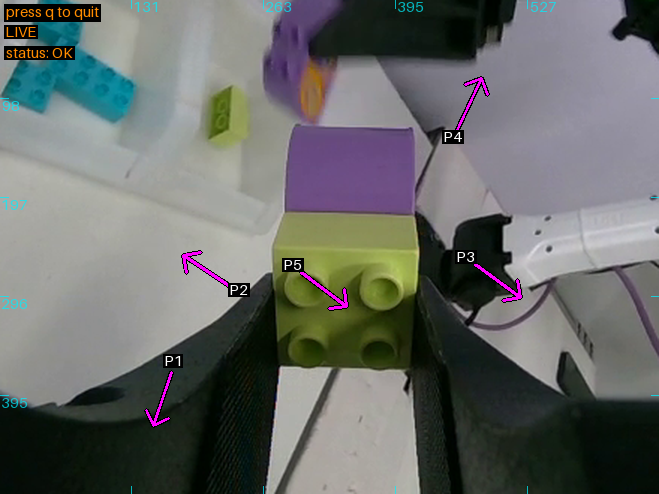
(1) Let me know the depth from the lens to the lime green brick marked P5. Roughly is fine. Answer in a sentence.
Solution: The lime green brick marked P5 lies at roughly 13 cm from the camera.
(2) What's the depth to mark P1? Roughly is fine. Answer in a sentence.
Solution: The camera sees mark P1 at a depth of 6 cm.
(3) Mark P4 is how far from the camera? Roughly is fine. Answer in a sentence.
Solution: The range from the camera to mark P4 is 80 cm.
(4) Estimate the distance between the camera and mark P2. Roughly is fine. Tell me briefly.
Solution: Mark P2 appears at a camera distance of 49 cm.
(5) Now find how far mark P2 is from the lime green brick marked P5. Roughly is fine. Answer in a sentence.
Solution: Measured in 3D, the distance from the lime green brick marked P5 to mark P2 is 38 cm.
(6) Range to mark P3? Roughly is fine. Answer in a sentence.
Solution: Looking through the camera, mark P3 is about 94 cm away.
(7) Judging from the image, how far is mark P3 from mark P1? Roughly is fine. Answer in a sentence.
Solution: A straight line from mark P3 to mark P1 would be 94 cm long.
